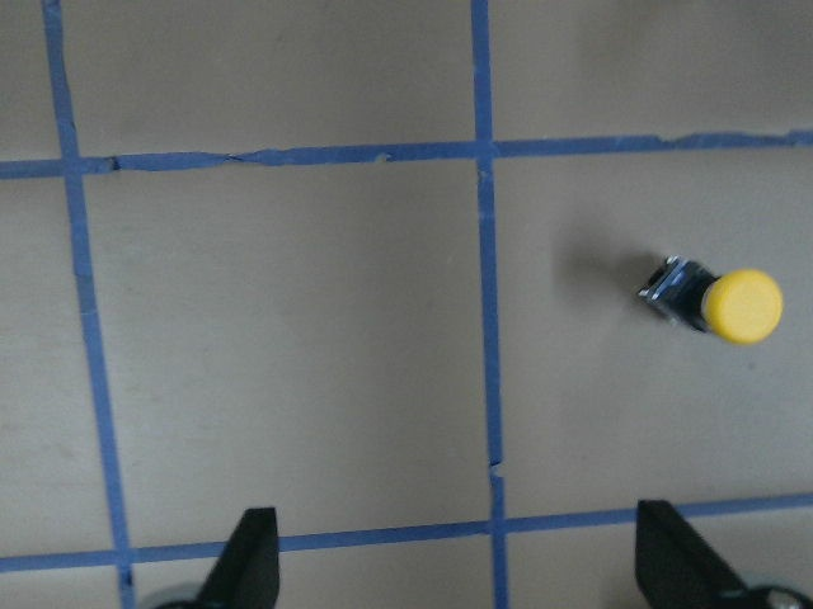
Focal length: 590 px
Question: Which way is the yellow button from the hand, and how far along each of the hand's axes? Report lengths in millimetres.
Answer: Right: 151 mm / up: 48 mm / forward: 131 mm

